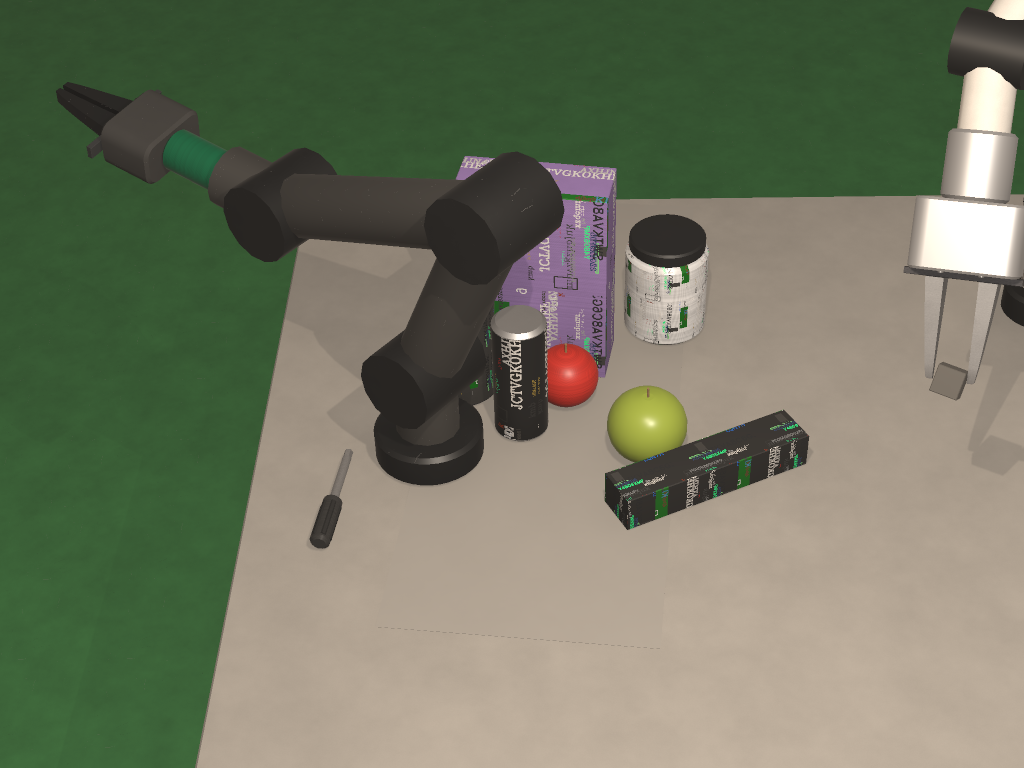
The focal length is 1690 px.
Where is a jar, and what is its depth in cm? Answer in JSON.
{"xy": [666, 279], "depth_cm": 170.9}
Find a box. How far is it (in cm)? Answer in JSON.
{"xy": [705, 469], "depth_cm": 156.6}
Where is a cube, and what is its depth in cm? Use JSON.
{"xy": [949, 381], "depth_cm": 145.4}
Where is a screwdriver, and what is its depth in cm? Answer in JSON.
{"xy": [330, 508], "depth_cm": 156.4}
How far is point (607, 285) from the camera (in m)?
1.666
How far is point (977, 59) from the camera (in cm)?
141.1
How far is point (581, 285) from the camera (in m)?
1.661
